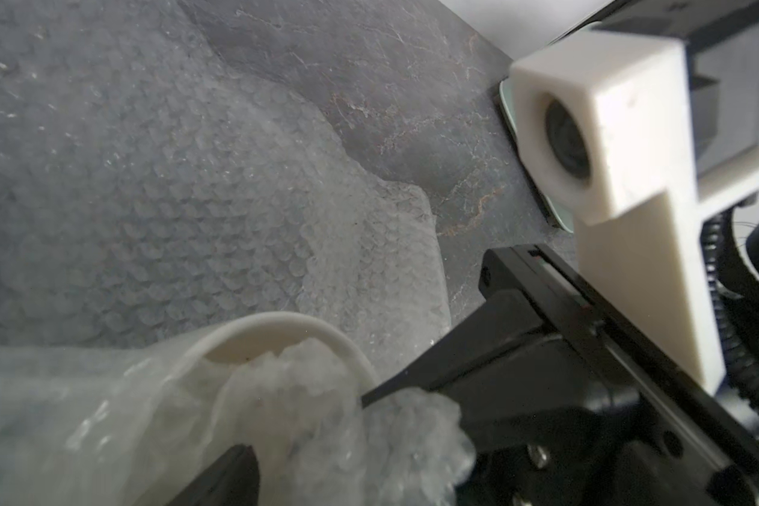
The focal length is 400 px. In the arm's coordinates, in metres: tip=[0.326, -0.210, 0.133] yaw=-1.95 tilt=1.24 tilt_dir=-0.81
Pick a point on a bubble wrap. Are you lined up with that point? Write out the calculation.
Bubble wrap: pixel (107, 192)
Where the gripper would land if lowered straight down: (194, 470)
Gap right in the image ≈ -0.065 m
Gap up in the image ≈ 0.095 m
Image right, in the arm's axes = (cos(yaw), sin(yaw)) = (cos(-1.95), sin(-1.95)) = (-0.370, -0.929)
Image up, in the arm's axes = (-sin(yaw), cos(yaw)) = (0.929, -0.370)
Move = gap right · image right + gap up · image up = -0.065 · (-0.370, -0.929) + 0.095 · (0.929, -0.370) = (0.112, 0.025) m
New position = tip + move = (0.326, -0.210) + (0.112, 0.025) = (0.438, -0.185) m
Distance to move = √(0.112² + 0.025²) = 0.115 m
Lined up (within 0.02 m)? 0.115 ≥ 0.02, so no
